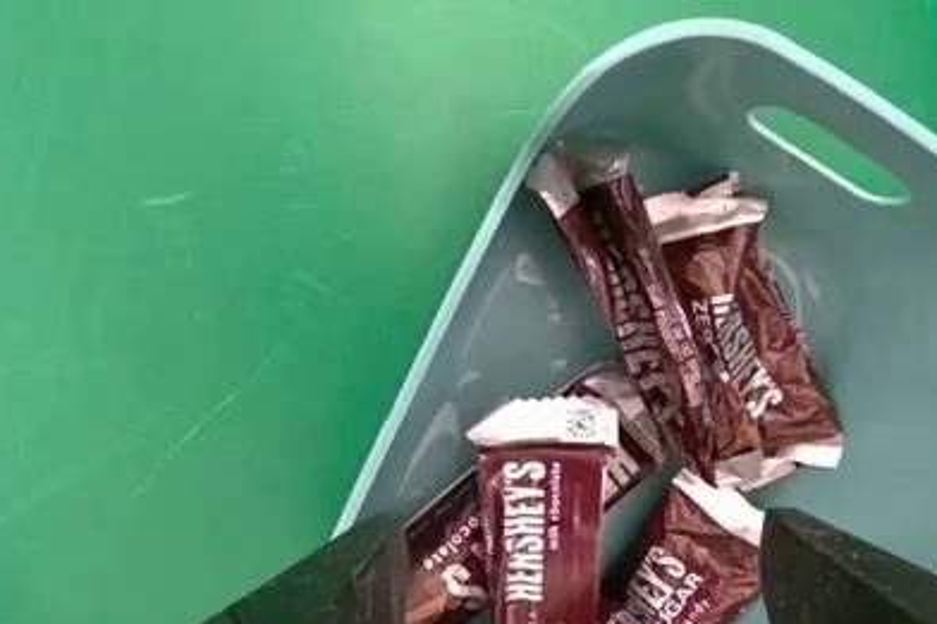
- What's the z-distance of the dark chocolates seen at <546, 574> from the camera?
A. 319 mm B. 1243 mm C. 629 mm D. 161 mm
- D
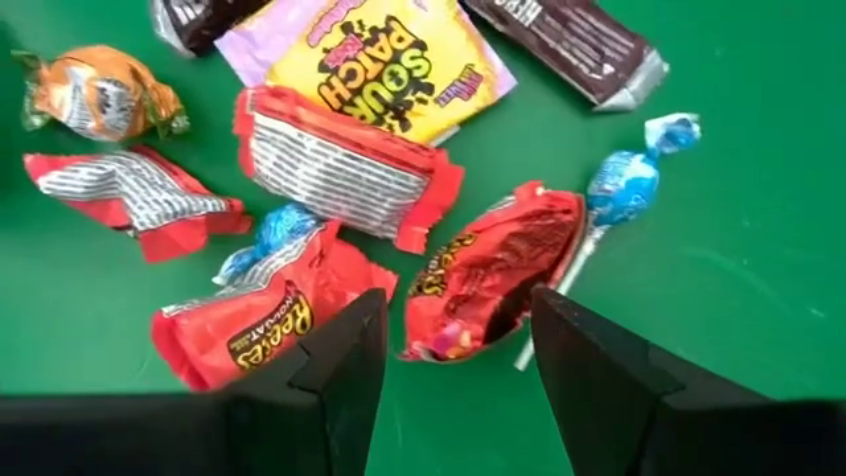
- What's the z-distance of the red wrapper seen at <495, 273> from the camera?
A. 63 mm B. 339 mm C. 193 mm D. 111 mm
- D
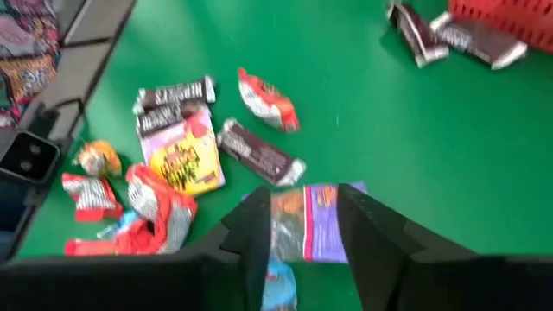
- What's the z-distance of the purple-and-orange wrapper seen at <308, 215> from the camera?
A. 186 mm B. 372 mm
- A
